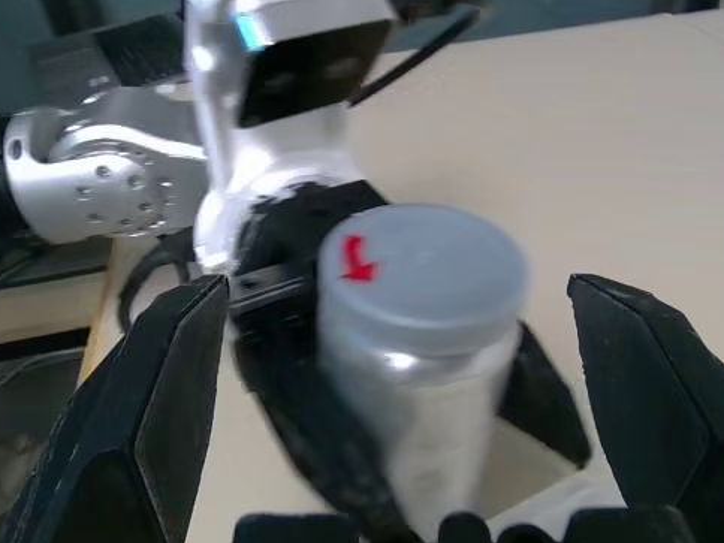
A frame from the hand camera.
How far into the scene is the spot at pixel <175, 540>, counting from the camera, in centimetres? The spot at pixel <175, 540> is at a depth of 8.7 centimetres.
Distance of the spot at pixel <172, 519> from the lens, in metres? Seen from the camera, the spot at pixel <172, 519> lies at a depth of 0.086 metres.
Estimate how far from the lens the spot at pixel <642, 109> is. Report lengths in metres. Seen from the camera, the spot at pixel <642, 109> lies at a depth of 0.548 metres.
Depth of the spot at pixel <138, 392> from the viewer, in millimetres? Relative to the camera, the spot at pixel <138, 392> sits at a depth of 84 millimetres.
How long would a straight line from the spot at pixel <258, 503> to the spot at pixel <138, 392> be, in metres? Going straight from the spot at pixel <258, 503> to the spot at pixel <138, 392> covers 0.210 metres.
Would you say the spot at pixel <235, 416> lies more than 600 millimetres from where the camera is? no
